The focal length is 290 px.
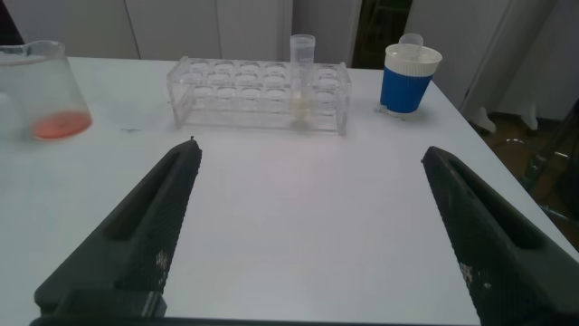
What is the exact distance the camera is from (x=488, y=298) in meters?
0.080

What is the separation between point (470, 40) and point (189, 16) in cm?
131.6

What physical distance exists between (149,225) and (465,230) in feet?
0.310

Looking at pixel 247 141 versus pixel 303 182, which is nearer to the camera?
pixel 303 182

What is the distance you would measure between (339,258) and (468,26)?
5.100 ft

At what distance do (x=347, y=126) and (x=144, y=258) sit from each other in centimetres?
38.7

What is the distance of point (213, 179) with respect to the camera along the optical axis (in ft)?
1.109

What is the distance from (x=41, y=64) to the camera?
0.331m

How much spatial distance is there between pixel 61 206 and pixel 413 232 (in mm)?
360

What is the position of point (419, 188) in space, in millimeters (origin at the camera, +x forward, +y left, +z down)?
(335, -151, 26)

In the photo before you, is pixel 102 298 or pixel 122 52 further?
pixel 122 52

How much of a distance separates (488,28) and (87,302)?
173.0 cm

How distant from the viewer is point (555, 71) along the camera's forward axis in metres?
1.644

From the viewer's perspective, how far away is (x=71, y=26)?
47.56 inches

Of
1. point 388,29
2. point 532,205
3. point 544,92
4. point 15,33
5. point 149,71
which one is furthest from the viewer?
point 388,29

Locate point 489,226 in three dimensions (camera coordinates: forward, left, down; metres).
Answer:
(0.081, -0.056, 0.017)

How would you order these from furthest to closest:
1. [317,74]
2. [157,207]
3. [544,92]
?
[544,92]
[317,74]
[157,207]

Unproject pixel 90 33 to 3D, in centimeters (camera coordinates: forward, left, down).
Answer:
(125.5, 84.8, -57.5)

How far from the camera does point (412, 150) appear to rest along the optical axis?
0.391 m

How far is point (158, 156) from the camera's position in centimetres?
36.8

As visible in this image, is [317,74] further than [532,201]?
Yes

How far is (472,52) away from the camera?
142.1cm

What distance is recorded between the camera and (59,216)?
0.291 meters
